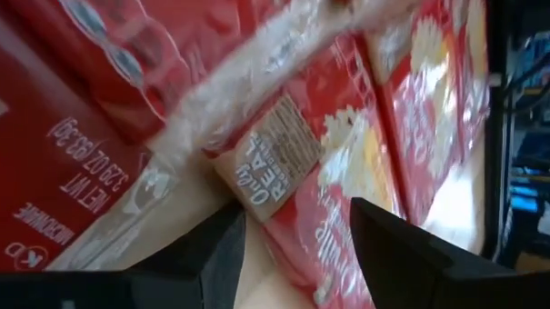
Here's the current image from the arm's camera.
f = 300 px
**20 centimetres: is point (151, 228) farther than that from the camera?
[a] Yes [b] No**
b

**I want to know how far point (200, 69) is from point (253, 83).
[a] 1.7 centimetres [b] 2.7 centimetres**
b

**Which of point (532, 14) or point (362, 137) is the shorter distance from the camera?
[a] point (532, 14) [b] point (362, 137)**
b

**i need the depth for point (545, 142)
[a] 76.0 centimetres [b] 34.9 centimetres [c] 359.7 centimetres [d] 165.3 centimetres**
c

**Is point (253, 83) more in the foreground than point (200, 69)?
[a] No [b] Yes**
a

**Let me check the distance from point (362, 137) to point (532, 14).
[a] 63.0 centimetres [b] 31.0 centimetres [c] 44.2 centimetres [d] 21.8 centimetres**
b

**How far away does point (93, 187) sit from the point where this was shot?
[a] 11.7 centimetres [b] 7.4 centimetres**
b

